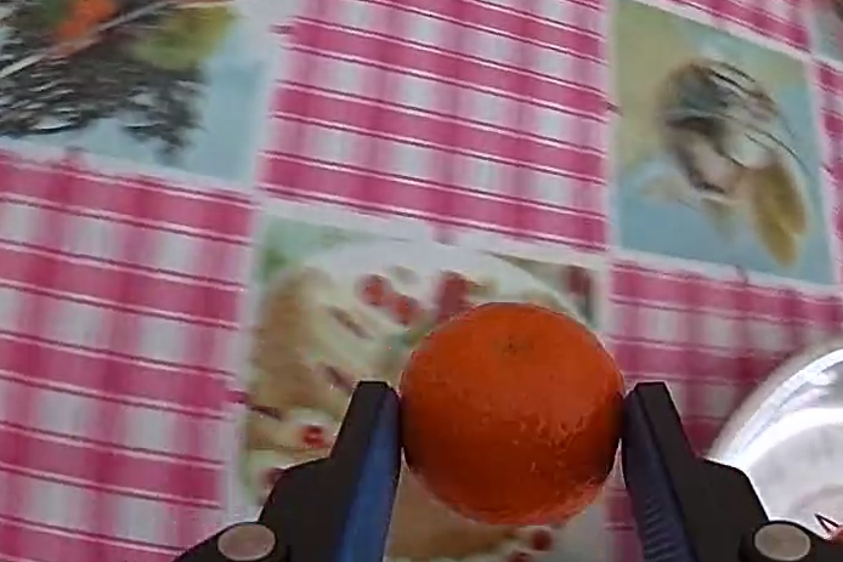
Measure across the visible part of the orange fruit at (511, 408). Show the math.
Physical size ≈ 3.7 cm
Opposite edges: (511, 302), (511, 524)
Apparent size = 524 - 302 = 222 px
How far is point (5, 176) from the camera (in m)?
0.19
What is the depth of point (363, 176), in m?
0.24
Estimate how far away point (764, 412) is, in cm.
22.8
